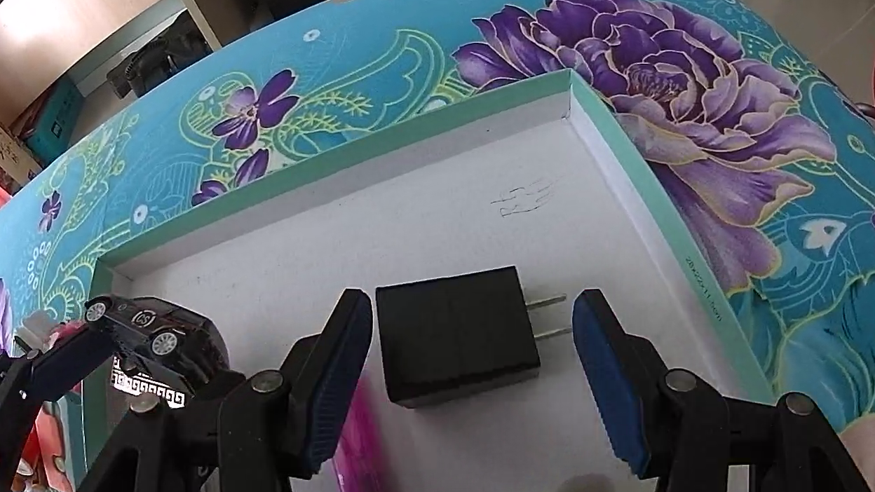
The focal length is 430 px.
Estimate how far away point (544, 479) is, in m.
0.125
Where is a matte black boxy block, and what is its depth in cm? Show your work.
Location: (456, 334)
Edge pixels: (381, 349), (530, 326)
Apparent size = √((530 - 381)² + (349 - 326)²) = 151 px
True size ≈ 4.9 cm
Distance from the camera = focal length × true size / apparent size = 430 × 4.9 / 151 = 14.0 cm
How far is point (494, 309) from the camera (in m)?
0.138
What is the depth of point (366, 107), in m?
0.236
